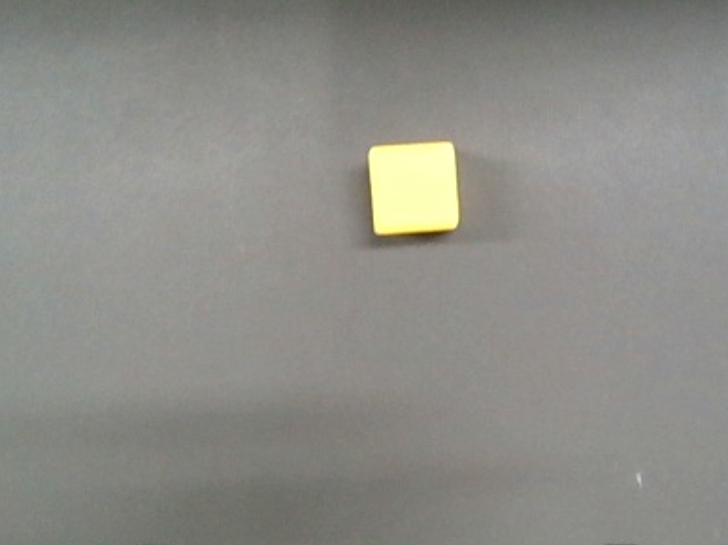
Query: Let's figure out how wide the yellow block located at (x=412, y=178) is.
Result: 50 millimeters
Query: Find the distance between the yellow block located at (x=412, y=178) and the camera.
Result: 421 millimeters
